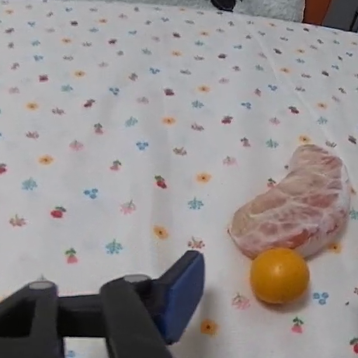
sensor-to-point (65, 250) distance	19.0 cm.
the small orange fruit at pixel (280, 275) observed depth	17.2 cm.
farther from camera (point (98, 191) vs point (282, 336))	Point (98, 191).
